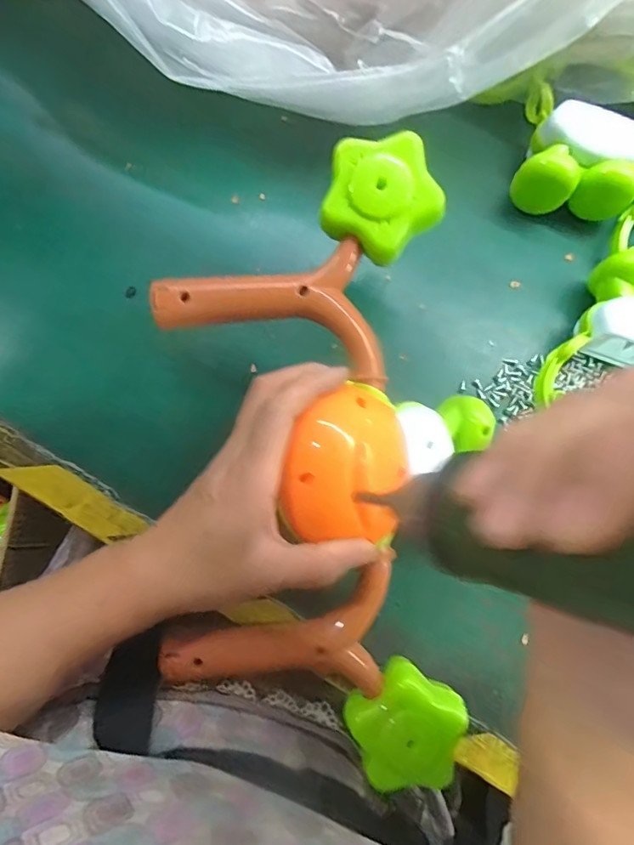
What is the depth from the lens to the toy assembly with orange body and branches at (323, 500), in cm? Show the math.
Opposite edges: (351, 136), (372, 786)
Physical size across the line of sight: about 35.5 cm
Apparent size = sqrt((372 - 351)^2 + (786 - 136)^2) = 650 px
Focal length: about 490 px
Distance = focal length * physical size / apparent size = 490 * 35.5 / 650 = 26.8 cm
